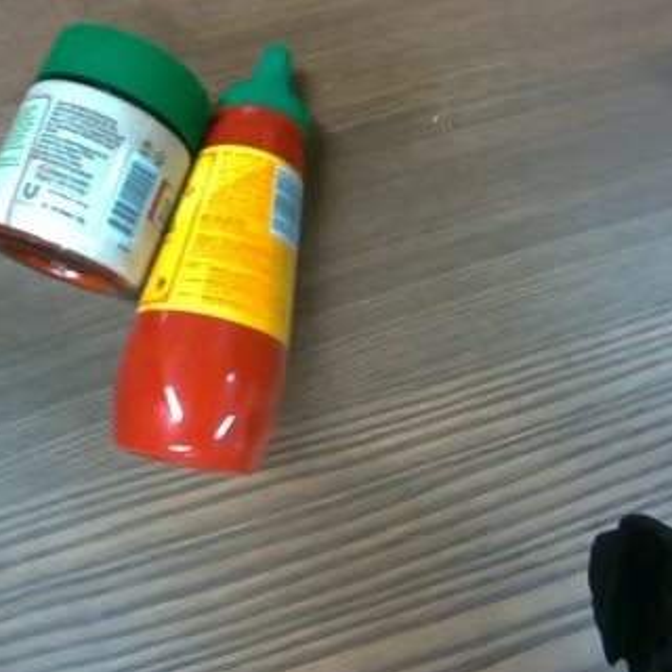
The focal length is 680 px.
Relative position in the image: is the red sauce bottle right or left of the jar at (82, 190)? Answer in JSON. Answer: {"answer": "right"}
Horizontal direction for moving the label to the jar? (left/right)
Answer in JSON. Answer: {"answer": "left"}
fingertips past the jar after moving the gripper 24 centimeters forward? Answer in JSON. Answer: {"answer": true}
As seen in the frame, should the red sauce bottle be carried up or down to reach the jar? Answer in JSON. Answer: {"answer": "up"}
